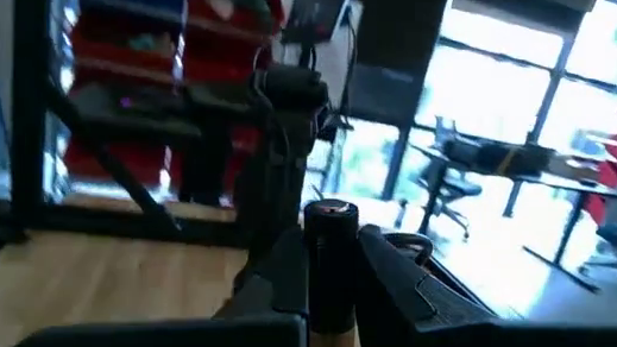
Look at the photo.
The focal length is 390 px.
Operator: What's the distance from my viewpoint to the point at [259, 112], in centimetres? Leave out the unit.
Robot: 40.4
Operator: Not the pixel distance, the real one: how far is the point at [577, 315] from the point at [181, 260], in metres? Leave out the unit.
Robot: 2.846
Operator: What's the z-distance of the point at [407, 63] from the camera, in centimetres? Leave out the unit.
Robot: 343.3
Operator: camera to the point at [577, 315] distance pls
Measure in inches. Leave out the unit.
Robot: 99.0
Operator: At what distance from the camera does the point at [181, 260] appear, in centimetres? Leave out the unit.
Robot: 60.7
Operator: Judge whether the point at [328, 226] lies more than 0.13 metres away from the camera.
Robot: nope
